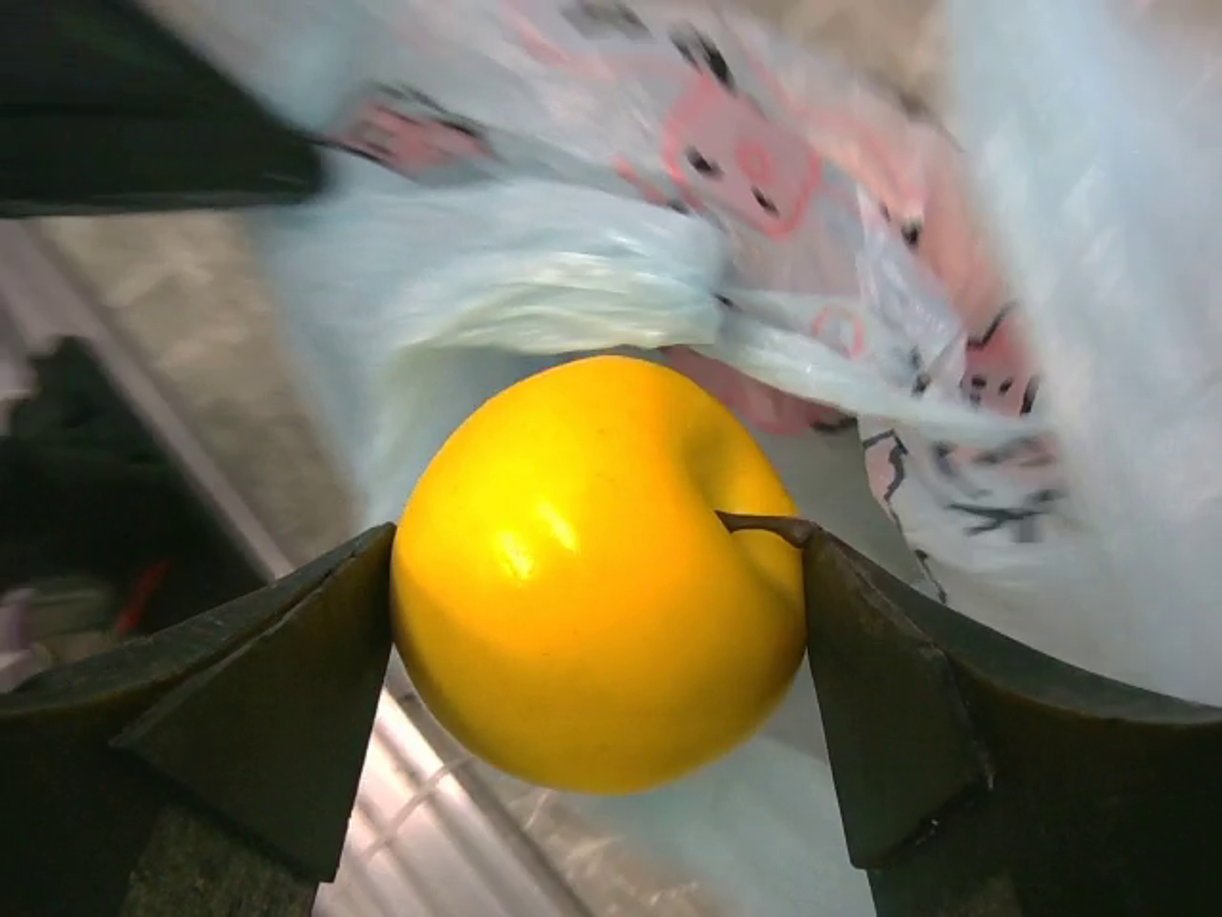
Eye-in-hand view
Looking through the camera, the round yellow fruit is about 11.9 centimeters away.
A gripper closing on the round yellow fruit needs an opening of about 7.8 centimeters.
